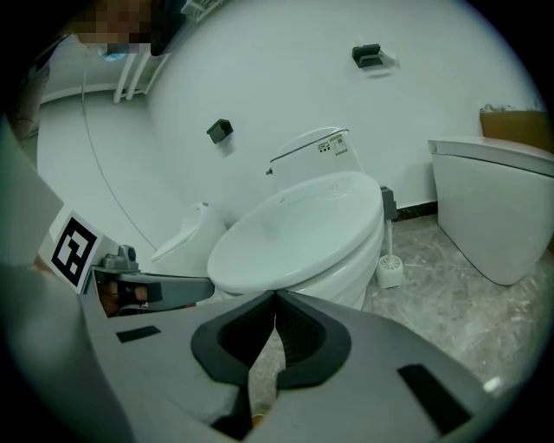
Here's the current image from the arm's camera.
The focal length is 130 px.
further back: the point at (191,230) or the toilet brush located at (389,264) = point at (191,230)
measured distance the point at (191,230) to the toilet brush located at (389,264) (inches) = 45.4
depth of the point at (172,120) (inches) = 39.7
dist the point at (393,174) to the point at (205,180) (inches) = 60.7
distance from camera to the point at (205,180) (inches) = 46.7
